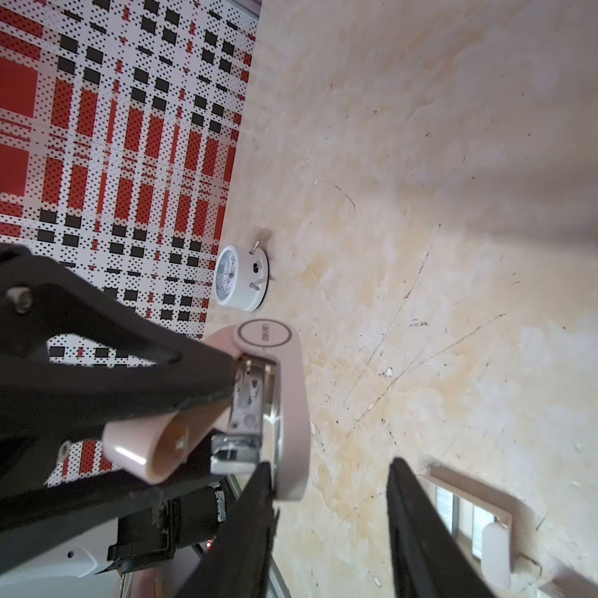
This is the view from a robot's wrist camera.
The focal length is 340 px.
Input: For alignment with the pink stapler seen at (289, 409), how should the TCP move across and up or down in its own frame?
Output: left: 0.9 centimetres, up: 1.6 centimetres
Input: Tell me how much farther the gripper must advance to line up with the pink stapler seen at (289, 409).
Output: 1.0 centimetres
